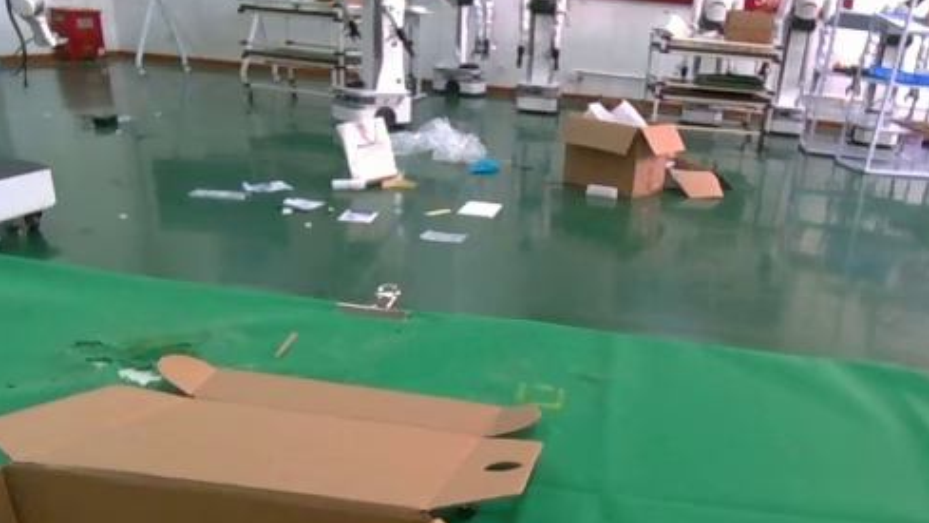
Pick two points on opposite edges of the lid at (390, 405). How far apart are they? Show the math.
True size ≈ 29.1 cm
Endpoints: (161, 372), (531, 426)
Size in pixels = sqrt((531 - 161)^2 + (426 - 372)^2) = 374 px
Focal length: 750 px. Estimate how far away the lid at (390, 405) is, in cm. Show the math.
Distance from the camera = focal length * true size / size in pixels = 750 * 29.1 / 374 = 58.4 cm
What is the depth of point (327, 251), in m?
3.114
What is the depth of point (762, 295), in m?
3.103
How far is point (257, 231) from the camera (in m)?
3.241
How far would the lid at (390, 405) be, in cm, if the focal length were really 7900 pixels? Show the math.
Distance from the camera = focal length * true size / size in pixels = 7900 * 29.1 / 374 = 614.7 cm
